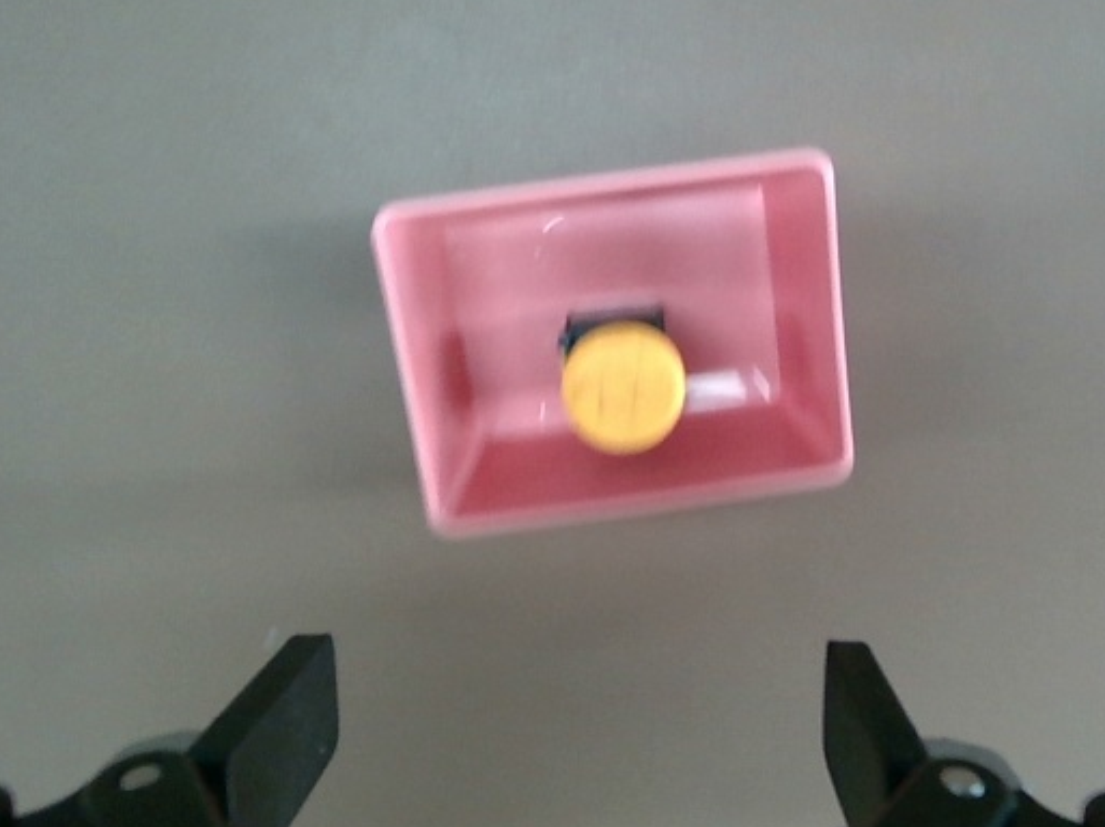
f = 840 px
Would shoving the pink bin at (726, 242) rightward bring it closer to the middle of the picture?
no
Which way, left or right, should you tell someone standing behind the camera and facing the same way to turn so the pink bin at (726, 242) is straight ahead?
right
